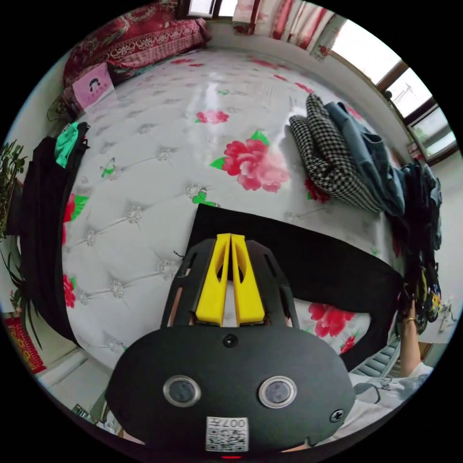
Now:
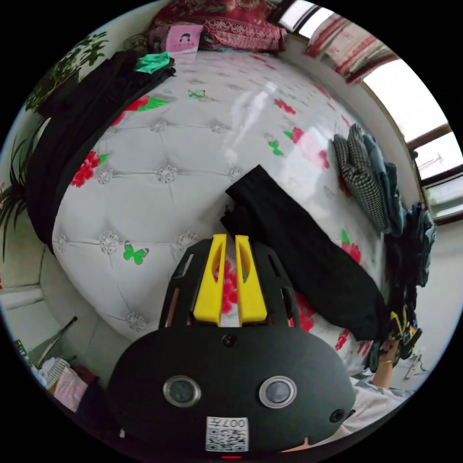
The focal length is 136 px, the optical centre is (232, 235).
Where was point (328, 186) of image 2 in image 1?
[291, 209]
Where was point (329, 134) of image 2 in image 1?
[284, 118]
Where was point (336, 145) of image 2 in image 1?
[294, 134]
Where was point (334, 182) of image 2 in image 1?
[301, 193]
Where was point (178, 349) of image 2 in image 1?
on the gripper
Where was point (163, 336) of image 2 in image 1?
on the gripper
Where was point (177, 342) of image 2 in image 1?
on the gripper
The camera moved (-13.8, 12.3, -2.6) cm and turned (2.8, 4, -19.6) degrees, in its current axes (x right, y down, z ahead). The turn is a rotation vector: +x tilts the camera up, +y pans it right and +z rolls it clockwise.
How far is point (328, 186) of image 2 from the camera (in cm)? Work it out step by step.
Match in image 1: (291, 209)
Lens distortion: too large to triangulate
Depth by eye ≈ 28.4 cm
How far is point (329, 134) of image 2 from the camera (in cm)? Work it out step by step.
Match in image 1: (284, 118)
Lens distortion: too large to triangulate
Depth by eye ≈ 34.7 cm
